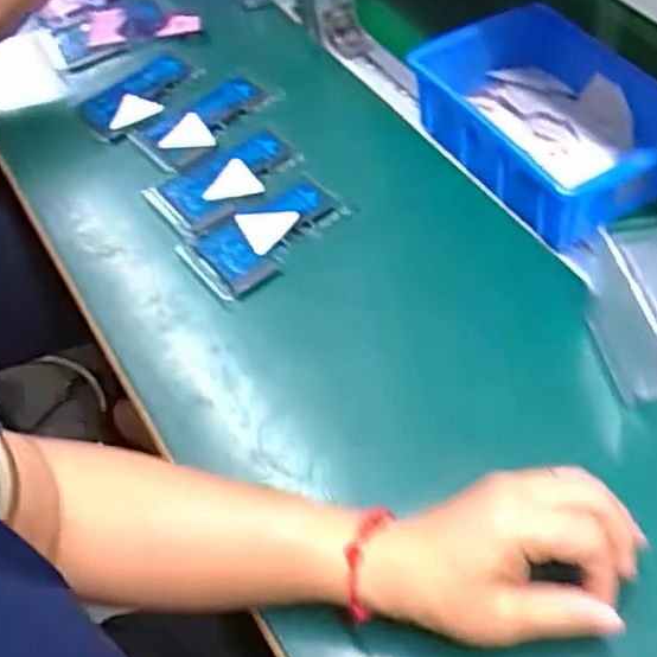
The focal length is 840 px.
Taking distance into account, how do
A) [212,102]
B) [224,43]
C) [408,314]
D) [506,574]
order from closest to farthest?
[506,574], [408,314], [212,102], [224,43]

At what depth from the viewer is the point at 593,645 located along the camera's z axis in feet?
1.417

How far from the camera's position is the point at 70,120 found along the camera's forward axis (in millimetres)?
780

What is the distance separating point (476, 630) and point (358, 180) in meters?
0.378

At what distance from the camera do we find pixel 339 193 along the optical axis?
2.134 feet

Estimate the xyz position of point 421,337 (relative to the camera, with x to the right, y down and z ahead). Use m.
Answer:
(0.068, 0.007, 0.603)

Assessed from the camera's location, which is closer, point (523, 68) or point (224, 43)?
point (523, 68)

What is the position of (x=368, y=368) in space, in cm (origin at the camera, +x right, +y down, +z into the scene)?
(3.0, 2.9, 61.0)

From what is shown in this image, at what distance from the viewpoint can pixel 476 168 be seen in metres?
0.623

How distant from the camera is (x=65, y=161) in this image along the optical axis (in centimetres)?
76.2

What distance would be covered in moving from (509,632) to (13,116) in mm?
673

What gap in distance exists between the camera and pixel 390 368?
0.605m

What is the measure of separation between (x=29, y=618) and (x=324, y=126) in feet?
1.651

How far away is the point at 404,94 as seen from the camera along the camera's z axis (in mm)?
731

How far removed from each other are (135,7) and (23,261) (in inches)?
11.19

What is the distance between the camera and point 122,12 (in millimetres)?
832

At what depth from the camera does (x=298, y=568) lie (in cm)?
40.9

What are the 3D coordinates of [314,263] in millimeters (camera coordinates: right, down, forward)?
(-9, -47, 619)

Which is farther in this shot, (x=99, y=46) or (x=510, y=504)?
(x=99, y=46)

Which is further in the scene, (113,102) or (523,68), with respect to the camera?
(113,102)

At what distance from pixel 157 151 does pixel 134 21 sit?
0.660 ft

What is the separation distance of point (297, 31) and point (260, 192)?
0.786 ft

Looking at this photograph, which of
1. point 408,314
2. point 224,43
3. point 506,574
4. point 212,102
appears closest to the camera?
point 506,574
